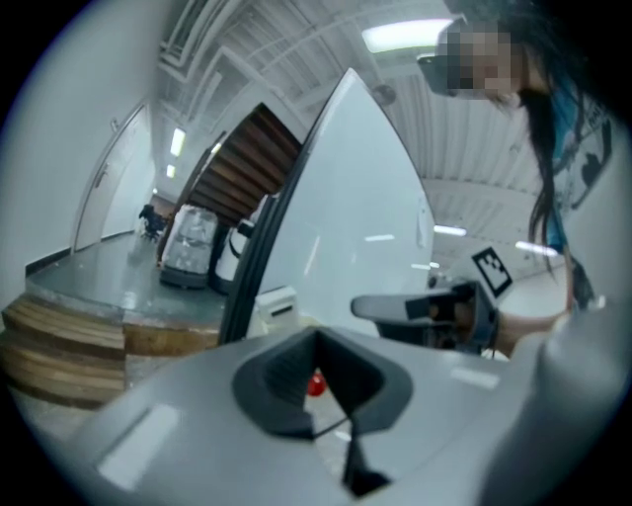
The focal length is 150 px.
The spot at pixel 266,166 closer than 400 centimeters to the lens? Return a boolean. True
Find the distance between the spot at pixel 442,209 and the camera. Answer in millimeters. 2372 millimeters.
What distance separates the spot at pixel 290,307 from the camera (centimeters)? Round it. 20 centimeters.
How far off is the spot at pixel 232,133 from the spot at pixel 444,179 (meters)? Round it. 3.18 meters.
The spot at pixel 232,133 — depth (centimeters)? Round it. 155 centimeters.
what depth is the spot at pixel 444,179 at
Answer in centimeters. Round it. 174 centimeters.
